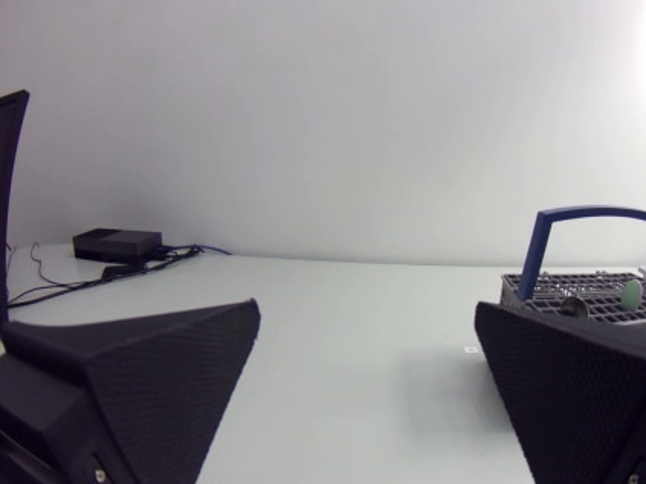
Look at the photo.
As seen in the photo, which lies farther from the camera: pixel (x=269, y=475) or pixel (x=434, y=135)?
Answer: pixel (x=434, y=135)
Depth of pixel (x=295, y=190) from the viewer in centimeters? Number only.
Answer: 79.2
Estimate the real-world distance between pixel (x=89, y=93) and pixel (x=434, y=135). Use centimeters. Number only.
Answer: 99.0
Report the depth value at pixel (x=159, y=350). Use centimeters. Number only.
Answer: 6.7
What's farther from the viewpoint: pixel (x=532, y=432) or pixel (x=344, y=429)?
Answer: pixel (x=344, y=429)
